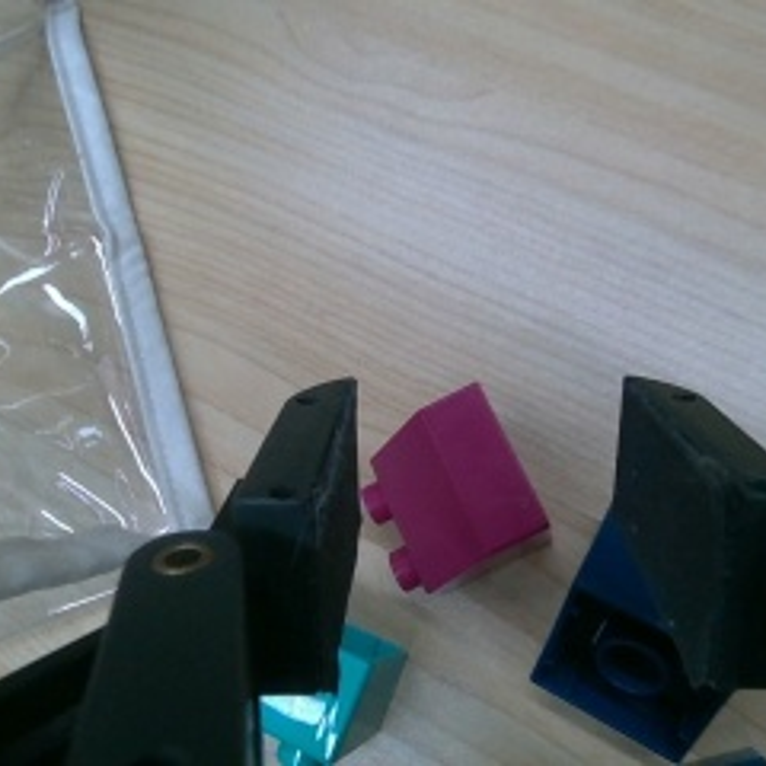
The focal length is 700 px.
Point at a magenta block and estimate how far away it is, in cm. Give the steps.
Location: (451, 489)
Edge pixels: (409, 422), (479, 562)
Size in the image = √((479 - 409)² + (562 - 422)²) = 157 px
Real size ≈ 3.0 cm
Distance from the camera = focal length · real size / size in the image = 700 · 3.0 / 157 = 13.4 cm
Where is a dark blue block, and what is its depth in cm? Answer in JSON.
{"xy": [608, 665], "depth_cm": 13.0}
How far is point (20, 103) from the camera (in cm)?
22.6
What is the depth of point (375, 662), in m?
0.128
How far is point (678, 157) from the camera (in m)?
0.177
